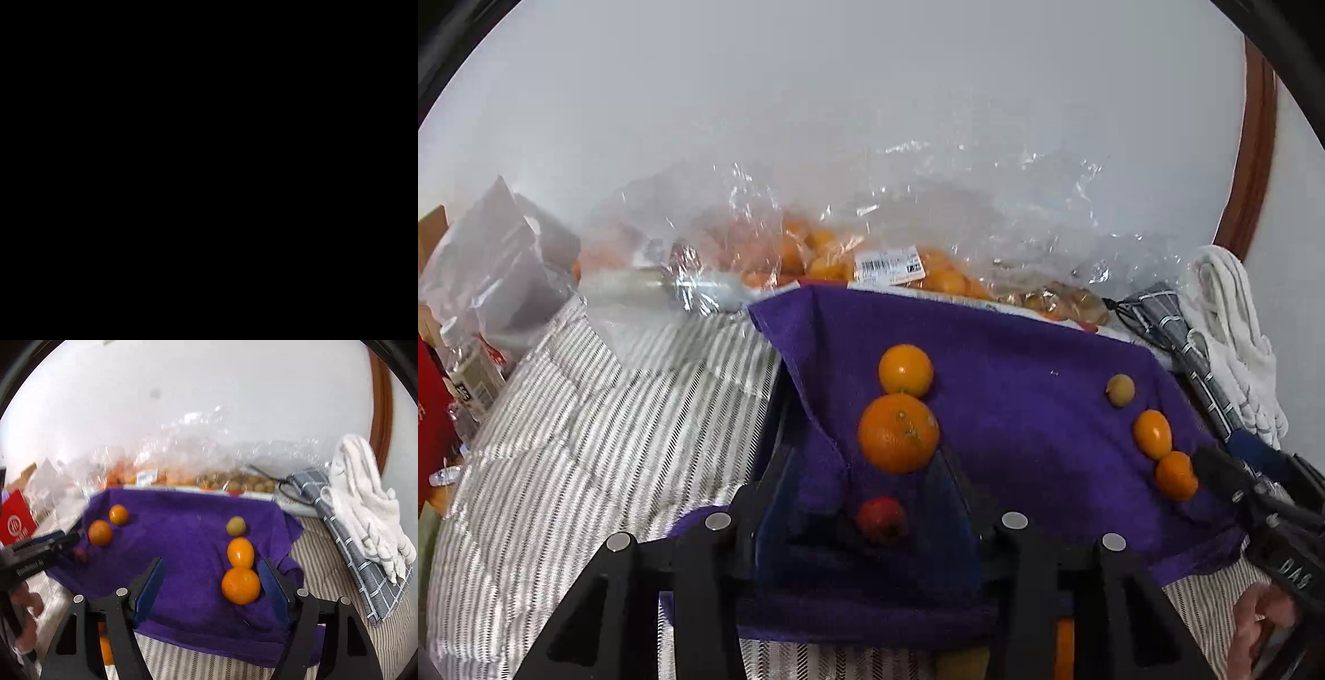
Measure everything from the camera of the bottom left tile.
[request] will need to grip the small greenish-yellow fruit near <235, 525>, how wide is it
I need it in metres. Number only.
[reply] 0.027
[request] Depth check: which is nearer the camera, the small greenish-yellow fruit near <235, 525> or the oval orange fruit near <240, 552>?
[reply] oval orange fruit
